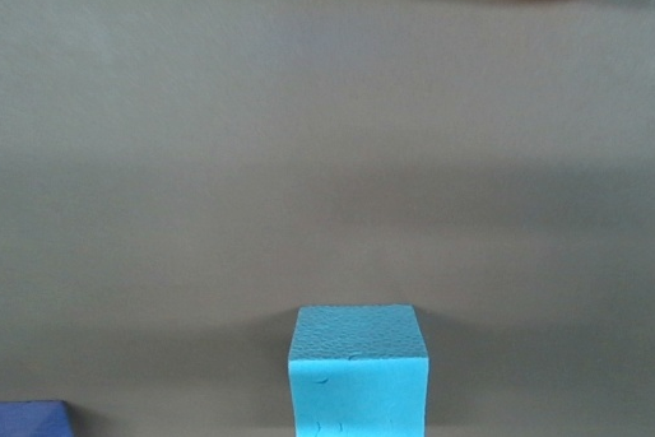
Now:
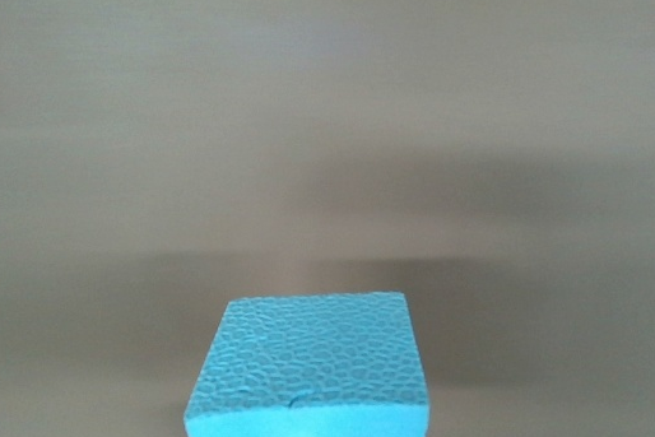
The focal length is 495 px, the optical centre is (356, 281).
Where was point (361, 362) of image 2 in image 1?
moved
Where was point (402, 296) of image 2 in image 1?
moved
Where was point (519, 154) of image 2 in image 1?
[214, 132]
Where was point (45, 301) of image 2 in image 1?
out of view
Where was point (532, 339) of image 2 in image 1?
[276, 343]
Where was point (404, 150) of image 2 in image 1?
[83, 132]
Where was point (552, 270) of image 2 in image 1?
[282, 264]
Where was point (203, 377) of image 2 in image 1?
moved
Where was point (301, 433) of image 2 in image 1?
moved
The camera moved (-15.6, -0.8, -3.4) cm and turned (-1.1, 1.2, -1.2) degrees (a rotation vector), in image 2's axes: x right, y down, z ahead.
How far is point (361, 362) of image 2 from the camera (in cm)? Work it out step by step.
In image 1: it moved, so can't triangulate
Depth ≈ 13.1 cm
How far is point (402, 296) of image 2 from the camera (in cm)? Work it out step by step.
In image 1: it moved, so can't triangulate
Depth ≈ 16.6 cm
